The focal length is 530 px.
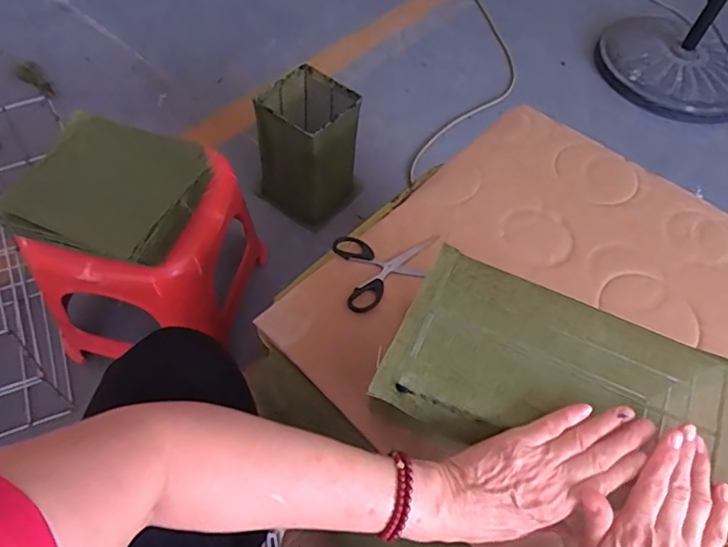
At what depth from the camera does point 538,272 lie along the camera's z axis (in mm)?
654

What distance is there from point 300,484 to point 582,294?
43.9cm

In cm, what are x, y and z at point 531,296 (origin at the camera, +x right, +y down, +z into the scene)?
(14.8, 2.0, 46.7)

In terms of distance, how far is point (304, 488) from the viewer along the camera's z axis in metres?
0.351

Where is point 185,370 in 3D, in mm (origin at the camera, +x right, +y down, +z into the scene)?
(-160, 87, 475)

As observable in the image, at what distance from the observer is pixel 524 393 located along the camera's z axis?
42.5 cm

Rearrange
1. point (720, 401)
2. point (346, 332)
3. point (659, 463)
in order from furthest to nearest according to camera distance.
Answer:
point (346, 332) > point (720, 401) > point (659, 463)

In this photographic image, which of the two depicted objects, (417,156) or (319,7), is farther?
(319,7)

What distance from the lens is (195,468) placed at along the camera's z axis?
1.058ft

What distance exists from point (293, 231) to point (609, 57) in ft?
3.325

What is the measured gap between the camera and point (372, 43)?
149.1cm

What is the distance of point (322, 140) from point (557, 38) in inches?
38.15

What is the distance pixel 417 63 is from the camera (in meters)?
1.443

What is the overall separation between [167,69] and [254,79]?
0.218m

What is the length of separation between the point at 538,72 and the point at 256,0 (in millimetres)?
788

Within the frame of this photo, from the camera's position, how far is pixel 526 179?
74.4 cm

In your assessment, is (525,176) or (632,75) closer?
(525,176)

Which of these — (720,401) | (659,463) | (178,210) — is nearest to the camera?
(659,463)

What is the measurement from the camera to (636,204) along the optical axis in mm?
726

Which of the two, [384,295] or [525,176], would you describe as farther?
[525,176]

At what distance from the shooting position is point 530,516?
15.55 inches

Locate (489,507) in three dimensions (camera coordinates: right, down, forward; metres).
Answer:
(0.093, 0.173, 0.391)

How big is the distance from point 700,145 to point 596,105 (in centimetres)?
26.2
